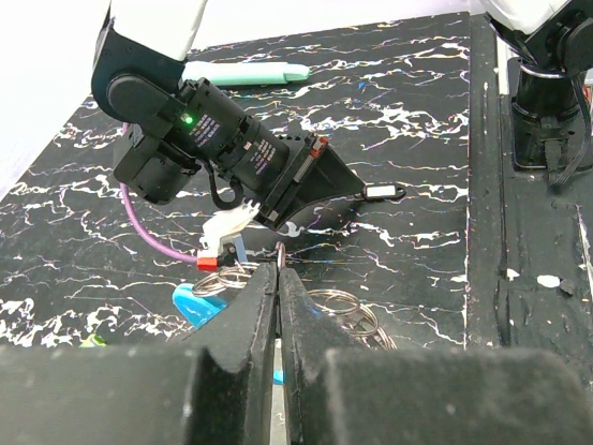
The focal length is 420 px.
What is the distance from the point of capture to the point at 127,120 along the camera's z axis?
32.3 centimetres

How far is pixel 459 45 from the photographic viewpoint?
61.1 centimetres

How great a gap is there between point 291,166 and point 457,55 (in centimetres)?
36.4

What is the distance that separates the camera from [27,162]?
0.719 meters

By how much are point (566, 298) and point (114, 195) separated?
1.823 ft

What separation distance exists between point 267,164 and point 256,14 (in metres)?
0.514

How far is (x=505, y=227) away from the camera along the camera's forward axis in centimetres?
41.3

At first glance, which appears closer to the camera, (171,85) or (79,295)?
(171,85)

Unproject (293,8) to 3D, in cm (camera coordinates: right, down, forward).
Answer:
(-0.6, -38.3, 74.8)

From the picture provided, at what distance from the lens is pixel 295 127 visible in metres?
0.588

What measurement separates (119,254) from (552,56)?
1.698 ft

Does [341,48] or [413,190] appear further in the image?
[341,48]

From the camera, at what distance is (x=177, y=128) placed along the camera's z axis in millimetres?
347

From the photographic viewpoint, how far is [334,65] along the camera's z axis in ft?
2.169

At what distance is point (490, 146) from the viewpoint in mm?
481

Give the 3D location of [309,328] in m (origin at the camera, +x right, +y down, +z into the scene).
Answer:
(0.003, 0.022, 0.088)
